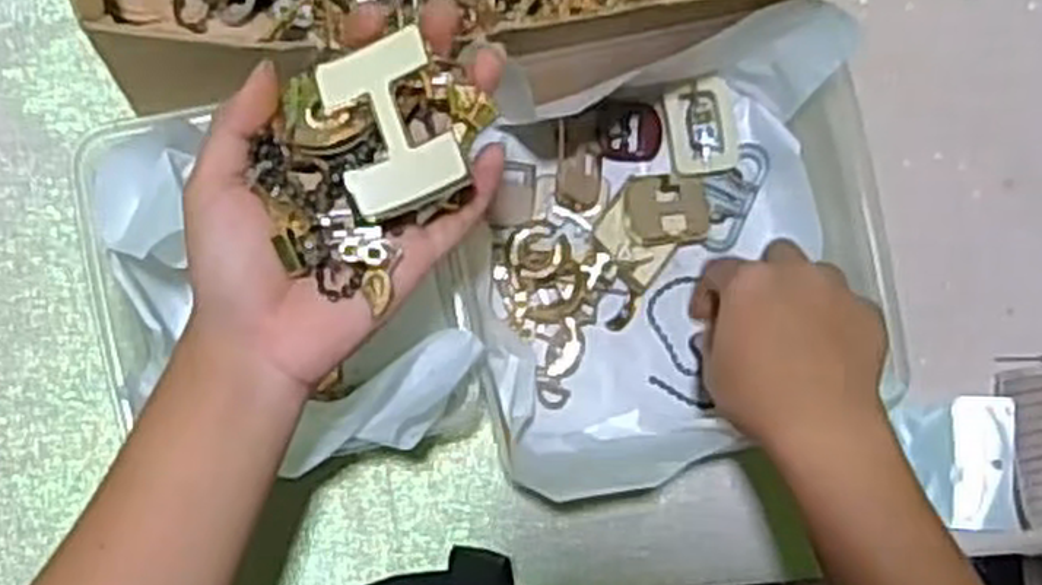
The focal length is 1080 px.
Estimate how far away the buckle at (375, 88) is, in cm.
37.6
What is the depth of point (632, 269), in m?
0.48
